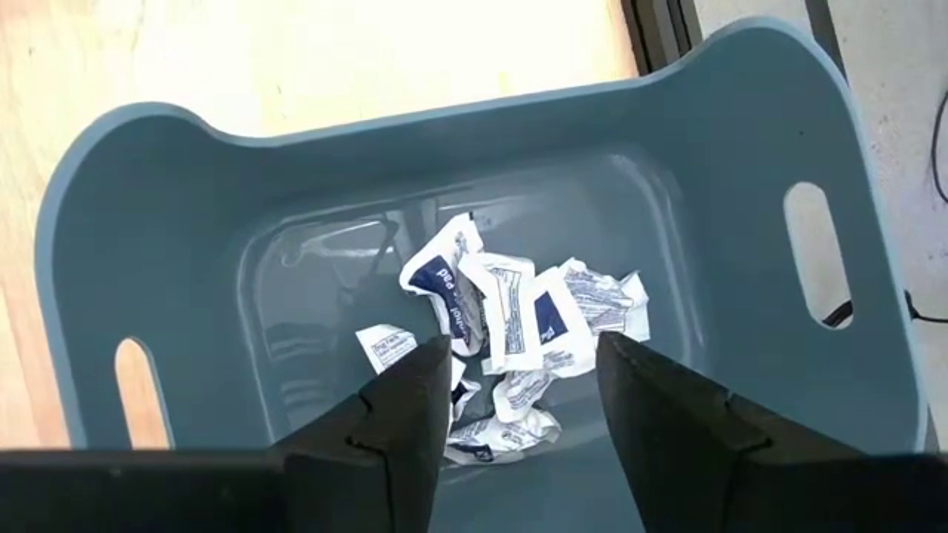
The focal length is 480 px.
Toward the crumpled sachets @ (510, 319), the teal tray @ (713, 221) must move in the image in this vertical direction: down.
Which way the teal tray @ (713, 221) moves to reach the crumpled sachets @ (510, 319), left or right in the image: left.
